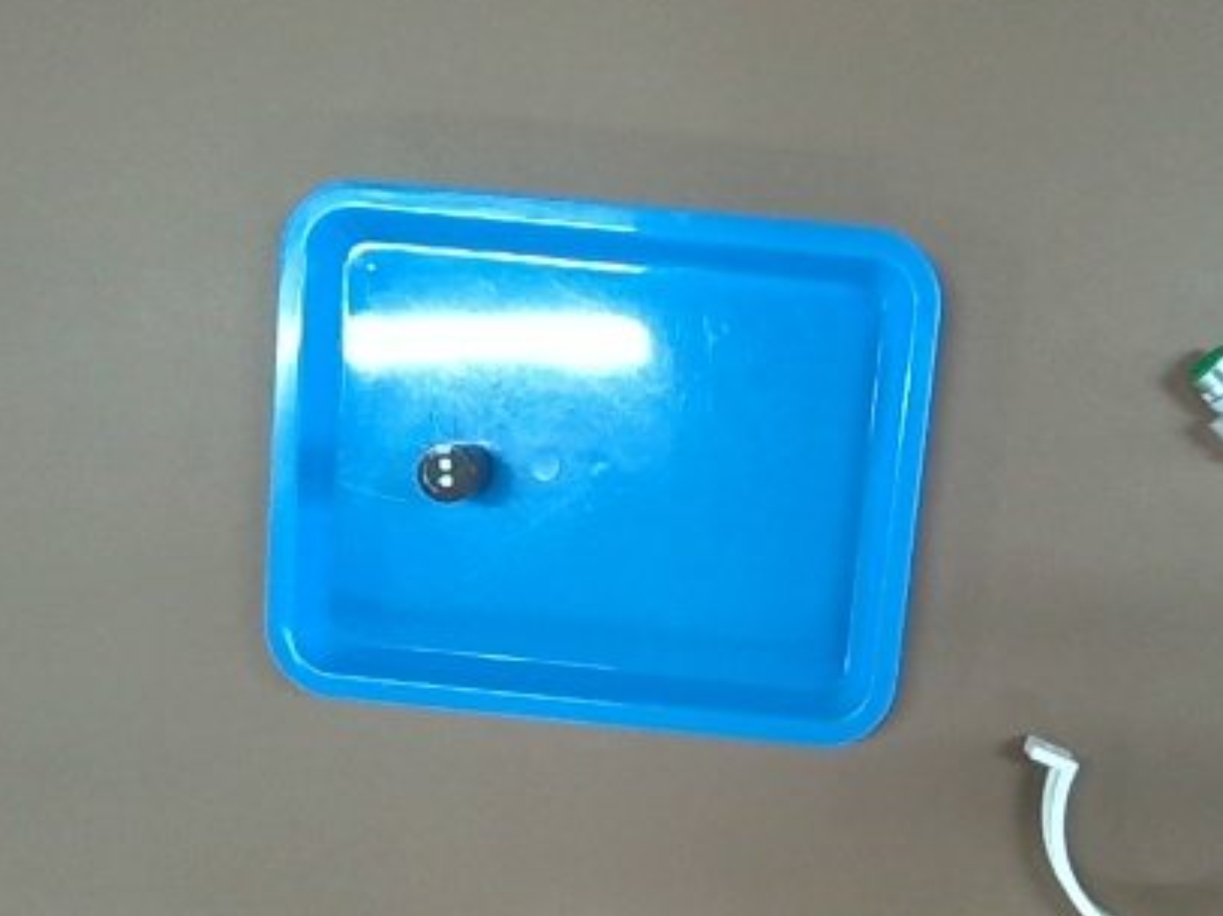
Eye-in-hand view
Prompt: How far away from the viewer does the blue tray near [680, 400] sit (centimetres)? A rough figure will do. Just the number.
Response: 62

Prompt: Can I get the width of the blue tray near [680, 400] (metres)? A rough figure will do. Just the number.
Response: 0.33

